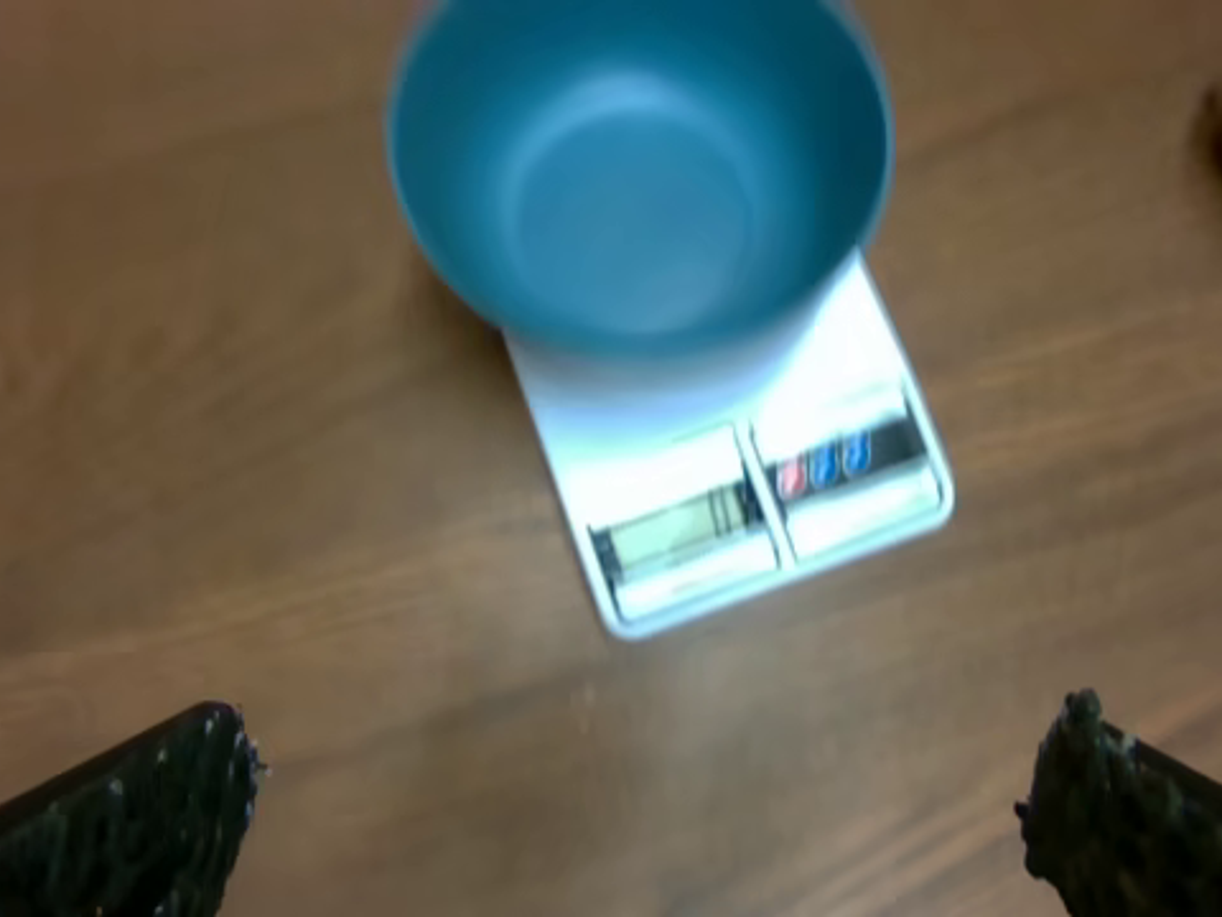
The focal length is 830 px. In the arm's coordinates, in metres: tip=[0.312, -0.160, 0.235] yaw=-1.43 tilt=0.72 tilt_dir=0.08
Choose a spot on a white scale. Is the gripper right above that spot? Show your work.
White scale: pixel (749, 469)
Spot straight below the gripper: (618, 703)
Offset right in the image ≈ 0.050 m
Offset up in the image ≈ 0.091 m
Image right, in the arm's axes = (cos(yaw), sin(yaw)) = (cos(-1.43), sin(-1.43)) = (0.140, -0.990)
Image up, in the arm's axes = (-sin(yaw), cos(yaw)) = (0.990, 0.140)
Move = offset right * image right + offset up * image up = 0.050 * (0.140, -0.990) + 0.091 * (0.990, 0.140) = (0.097, -0.037) m
Goal = tip + move = (0.312, -0.160) + (0.097, -0.037) = (0.409, -0.197) m
Length of the move = sqrt(0.097^2 + (-0.037)^2) = 0.104 m
Lined up (within 0.02 m)? 0.104 >= 0.02, so no
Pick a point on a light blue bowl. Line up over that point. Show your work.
Light blue bowl: pixel (642, 141)
Spot straight below the gripper: (618, 703)
Offset right in the image ≈ 0.005 m
Offset up in the image ≈ 0.222 m
Image right, in the arm's axes = (cos(yaw), sin(yaw)) = (cos(-1.43), sin(-1.43)) = (0.140, -0.990)
Image up, in the arm's axes = (-sin(yaw), cos(yaw)) = (0.990, 0.140)
Move = offset right * image right + offset up * image up = 0.005 * (0.140, -0.990) + 0.222 * (0.990, 0.140) = (0.220, 0.026) m
Goal = tip + move = (0.312, -0.160) + (0.220, 0.026) = (0.532, -0.134) m
Length of the move = sqrt(0.220^2 + 0.026^2) = 0.222 m
Lined up to begin with (within 0.02 m)? 0.222 >= 0.02, so no
